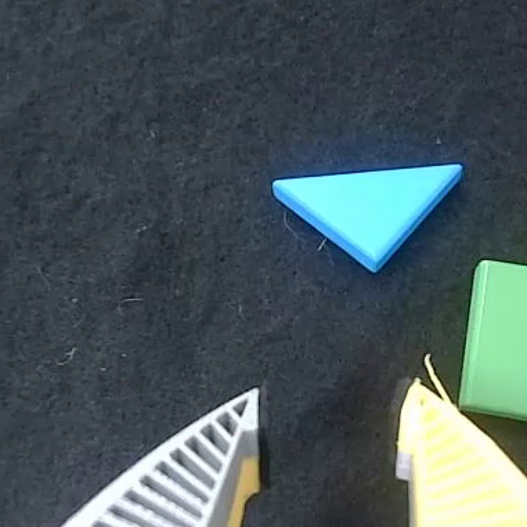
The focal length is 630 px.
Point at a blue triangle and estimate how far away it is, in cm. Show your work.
Position in the image: (374, 205)
Edges: (366, 172), (375, 271)
Size in pixels = sqrt((375 - 366)**2 + (271 - 172)**2) = 99 px
Physical size ~ 2.6 cm
Distance from the camera = focal length * physical size / size in pixels = 630 * 2.6 / 99 = 16.5 cm
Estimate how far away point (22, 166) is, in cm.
17.5
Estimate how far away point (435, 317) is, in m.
0.155
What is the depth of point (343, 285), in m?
0.159
